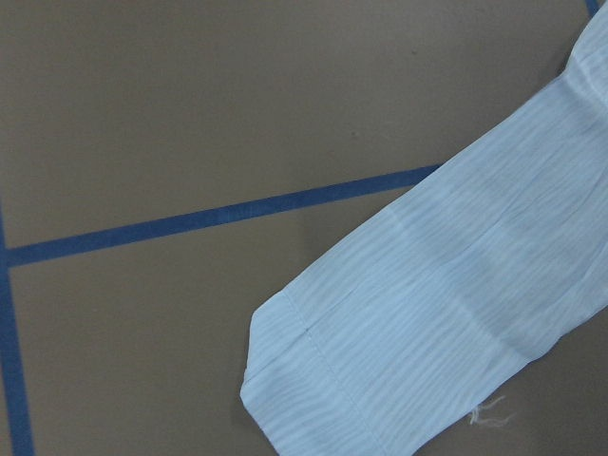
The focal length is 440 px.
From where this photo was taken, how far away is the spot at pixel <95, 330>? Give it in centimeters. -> 23.5 centimeters
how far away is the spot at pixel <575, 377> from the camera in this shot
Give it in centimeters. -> 27.0 centimeters
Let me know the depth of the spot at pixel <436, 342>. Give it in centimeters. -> 25.6 centimeters
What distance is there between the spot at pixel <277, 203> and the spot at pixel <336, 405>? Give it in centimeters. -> 11.7 centimeters
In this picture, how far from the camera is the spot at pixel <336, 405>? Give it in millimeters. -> 241 millimeters
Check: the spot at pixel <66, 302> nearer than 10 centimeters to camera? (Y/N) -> N
